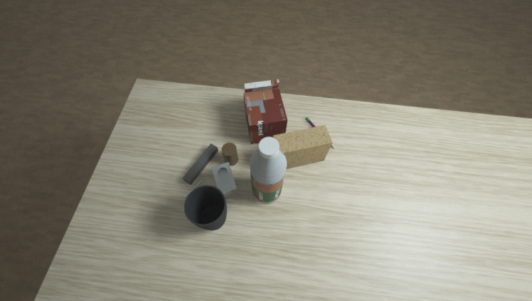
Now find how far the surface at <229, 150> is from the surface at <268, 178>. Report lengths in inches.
6.0
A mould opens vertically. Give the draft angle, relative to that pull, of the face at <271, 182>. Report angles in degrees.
1
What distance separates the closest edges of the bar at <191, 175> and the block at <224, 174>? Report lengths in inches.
1.1
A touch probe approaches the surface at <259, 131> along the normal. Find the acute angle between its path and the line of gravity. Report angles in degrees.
90
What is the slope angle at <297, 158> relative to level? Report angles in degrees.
90
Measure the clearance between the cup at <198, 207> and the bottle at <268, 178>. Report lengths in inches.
2.2
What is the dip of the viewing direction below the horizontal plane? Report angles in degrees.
62
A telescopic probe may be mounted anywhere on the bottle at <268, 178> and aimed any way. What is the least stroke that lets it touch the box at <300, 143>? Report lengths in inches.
0.6
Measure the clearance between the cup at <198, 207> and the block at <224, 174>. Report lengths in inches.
0.2
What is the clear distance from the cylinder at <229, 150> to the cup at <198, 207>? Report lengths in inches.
3.3
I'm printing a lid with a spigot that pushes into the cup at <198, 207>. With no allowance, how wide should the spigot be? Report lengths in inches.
2.6
